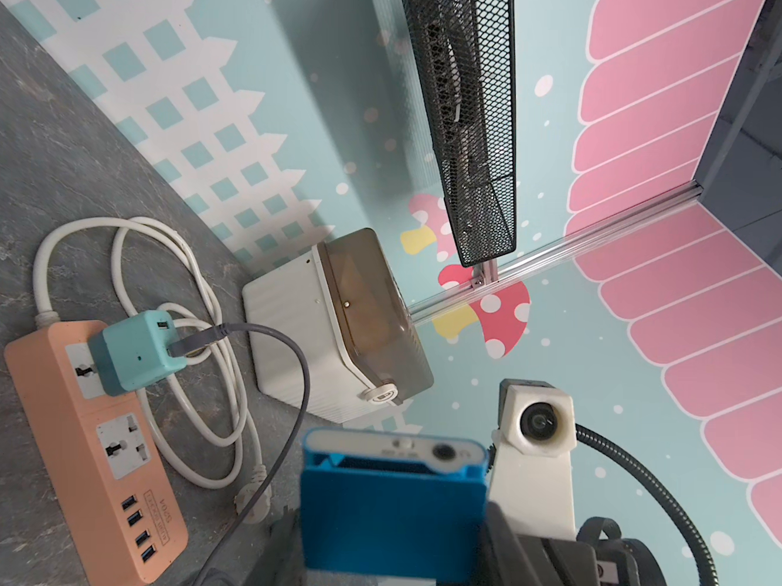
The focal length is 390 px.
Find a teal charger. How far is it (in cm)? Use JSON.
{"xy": [133, 360], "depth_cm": 25.0}
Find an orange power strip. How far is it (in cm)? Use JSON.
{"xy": [91, 429], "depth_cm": 23.4}
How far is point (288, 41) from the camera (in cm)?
47.0
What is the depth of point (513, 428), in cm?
20.6
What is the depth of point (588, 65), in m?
0.62
